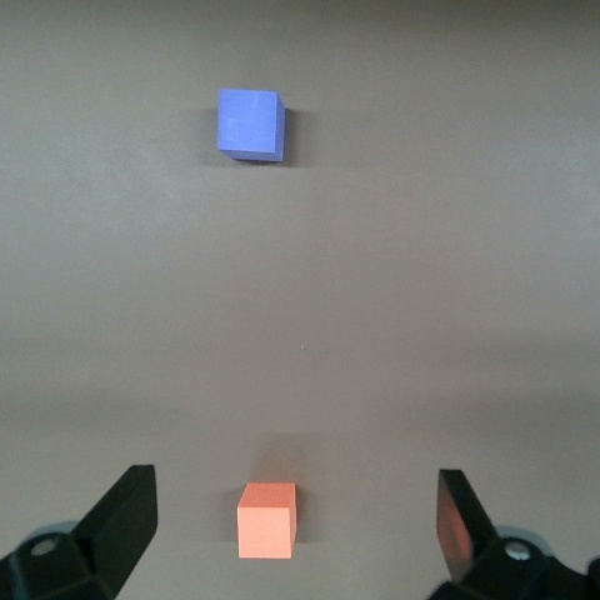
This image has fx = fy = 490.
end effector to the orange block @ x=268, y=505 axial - 14.4 inches
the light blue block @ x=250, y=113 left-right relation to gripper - left
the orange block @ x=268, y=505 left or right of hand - left
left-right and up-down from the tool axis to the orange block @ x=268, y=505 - left: 2.4 inches, down: 8.6 inches
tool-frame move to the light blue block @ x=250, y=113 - left: 2.7 inches, up: 8.3 inches, forward: 13.7 inches
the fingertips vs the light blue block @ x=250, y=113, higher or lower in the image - lower
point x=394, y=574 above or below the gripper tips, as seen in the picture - below
